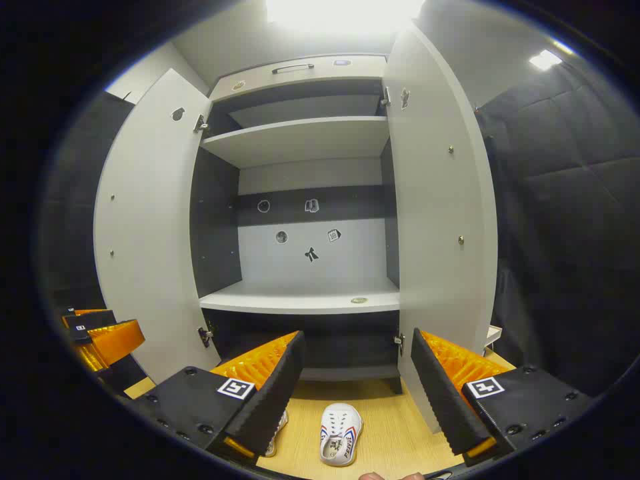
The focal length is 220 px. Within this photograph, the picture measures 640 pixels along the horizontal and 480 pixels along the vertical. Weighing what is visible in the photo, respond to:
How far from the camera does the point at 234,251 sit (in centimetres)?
65.7

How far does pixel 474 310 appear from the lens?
12.6 cm

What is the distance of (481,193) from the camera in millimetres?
117

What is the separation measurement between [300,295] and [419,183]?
1.205ft

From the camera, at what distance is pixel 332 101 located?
1.654 feet

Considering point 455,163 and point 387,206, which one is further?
point 387,206

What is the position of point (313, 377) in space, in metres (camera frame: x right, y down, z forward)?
(-0.031, 0.346, 0.385)

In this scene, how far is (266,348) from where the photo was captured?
11.5 cm

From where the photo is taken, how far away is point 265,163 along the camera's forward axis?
66.2cm

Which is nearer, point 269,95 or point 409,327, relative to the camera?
point 409,327

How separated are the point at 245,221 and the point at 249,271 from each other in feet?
0.622

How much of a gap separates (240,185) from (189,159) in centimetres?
29.3

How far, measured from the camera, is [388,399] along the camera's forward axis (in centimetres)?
36.7

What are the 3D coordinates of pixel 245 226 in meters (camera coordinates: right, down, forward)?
(-0.256, -0.052, 0.688)

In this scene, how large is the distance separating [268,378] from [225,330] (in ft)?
1.726

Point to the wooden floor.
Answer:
(391, 433)

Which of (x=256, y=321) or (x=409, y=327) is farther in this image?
(x=256, y=321)

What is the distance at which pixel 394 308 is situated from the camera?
36.1 centimetres
